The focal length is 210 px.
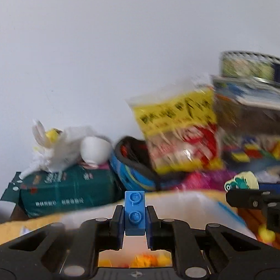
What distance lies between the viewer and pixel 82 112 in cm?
63.1

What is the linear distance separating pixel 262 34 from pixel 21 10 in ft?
2.88

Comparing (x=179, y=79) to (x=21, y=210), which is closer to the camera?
(x=21, y=210)

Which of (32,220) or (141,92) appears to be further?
(141,92)

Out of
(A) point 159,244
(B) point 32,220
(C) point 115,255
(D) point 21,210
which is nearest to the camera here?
(A) point 159,244

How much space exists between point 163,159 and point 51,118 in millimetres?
372

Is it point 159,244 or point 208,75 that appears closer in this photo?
point 159,244

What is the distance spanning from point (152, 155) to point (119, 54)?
0.33m

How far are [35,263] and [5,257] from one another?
0.01 meters

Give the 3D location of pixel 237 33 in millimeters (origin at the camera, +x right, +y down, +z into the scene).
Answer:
(367, -409, 637)

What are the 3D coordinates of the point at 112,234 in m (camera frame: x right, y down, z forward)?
(-0.014, 0.048, 0.095)

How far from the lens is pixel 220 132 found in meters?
0.57

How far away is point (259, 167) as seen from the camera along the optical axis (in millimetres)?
508

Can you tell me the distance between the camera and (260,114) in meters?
0.51

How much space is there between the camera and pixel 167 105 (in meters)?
0.62

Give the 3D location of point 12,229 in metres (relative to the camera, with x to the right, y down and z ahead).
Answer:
(-0.283, 0.191, 0.359)

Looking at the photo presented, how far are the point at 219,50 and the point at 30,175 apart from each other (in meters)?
0.74

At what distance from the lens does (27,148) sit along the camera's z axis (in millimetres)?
619

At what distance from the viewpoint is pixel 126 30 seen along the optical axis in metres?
0.58

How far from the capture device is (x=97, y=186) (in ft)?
1.67

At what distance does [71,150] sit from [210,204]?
1.318 feet

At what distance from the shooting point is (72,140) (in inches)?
21.50

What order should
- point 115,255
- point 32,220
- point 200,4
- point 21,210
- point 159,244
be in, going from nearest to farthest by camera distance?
1. point 159,244
2. point 115,255
3. point 32,220
4. point 21,210
5. point 200,4
